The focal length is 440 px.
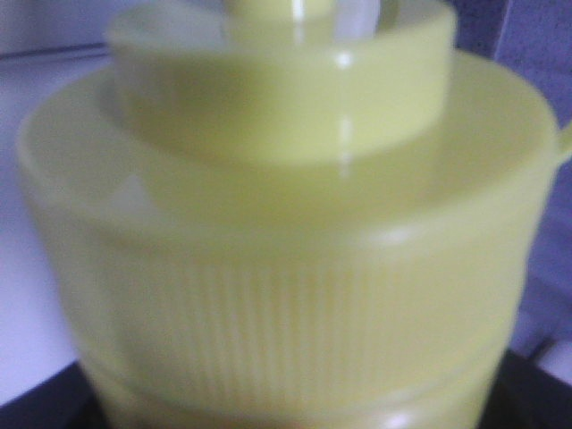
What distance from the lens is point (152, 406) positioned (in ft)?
0.22

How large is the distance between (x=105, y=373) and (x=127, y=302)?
0.01 metres

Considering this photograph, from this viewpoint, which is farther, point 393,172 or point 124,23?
point 393,172

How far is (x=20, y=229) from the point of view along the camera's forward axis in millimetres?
204

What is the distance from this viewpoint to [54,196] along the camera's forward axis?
11.2cm

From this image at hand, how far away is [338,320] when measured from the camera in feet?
0.28

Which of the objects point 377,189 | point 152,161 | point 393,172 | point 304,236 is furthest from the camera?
point 393,172

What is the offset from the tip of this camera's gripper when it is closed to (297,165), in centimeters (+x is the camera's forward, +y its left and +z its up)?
(1.2, -0.1, 4.3)

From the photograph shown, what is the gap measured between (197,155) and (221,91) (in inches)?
0.78

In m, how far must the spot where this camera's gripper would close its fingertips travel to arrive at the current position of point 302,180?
0.04

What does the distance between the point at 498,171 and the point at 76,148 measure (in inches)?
7.92

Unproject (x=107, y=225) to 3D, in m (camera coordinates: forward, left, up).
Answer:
(0.093, 0.037, -0.004)

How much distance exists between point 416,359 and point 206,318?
4.1 cm

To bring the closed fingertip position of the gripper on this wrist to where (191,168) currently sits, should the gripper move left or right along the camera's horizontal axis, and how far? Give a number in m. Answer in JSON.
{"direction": "left", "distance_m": 0.026}

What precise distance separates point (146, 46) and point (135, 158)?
1.63 inches

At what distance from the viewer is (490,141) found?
228 millimetres

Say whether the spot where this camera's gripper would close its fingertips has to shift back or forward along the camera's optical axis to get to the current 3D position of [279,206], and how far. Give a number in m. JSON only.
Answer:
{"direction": "back", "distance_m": 0.018}

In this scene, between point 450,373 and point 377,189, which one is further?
point 377,189

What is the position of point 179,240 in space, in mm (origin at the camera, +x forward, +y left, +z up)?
(82, 19, -7)

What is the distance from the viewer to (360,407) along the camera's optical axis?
3.50 inches

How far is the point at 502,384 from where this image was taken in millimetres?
65

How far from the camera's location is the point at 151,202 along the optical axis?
0.10 metres

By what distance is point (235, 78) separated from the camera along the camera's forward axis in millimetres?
124

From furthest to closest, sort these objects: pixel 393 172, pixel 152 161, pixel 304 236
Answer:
pixel 393 172, pixel 152 161, pixel 304 236

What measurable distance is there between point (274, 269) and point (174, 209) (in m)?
0.03

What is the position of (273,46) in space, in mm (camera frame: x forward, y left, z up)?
(130, 3, 46)
